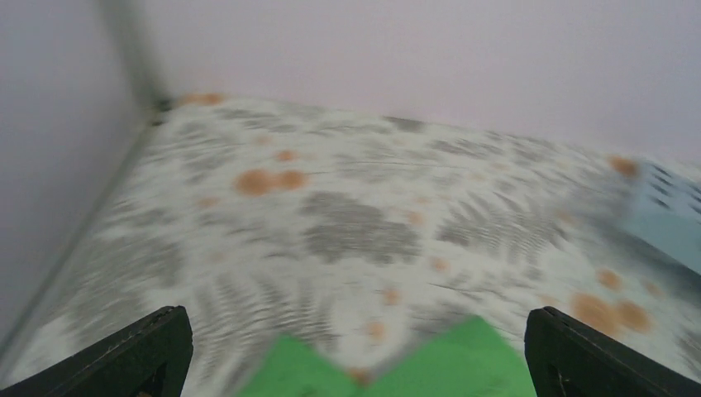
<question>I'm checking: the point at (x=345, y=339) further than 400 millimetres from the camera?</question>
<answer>nope</answer>
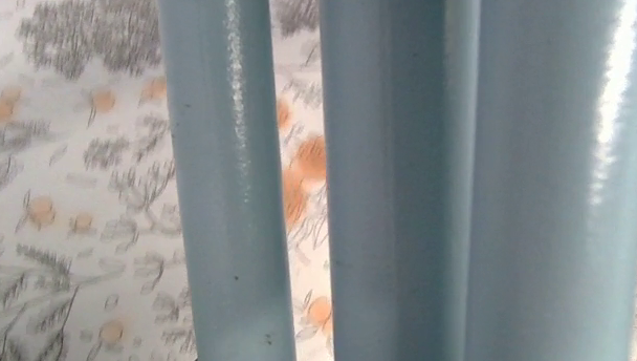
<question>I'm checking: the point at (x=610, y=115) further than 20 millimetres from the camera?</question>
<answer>yep</answer>
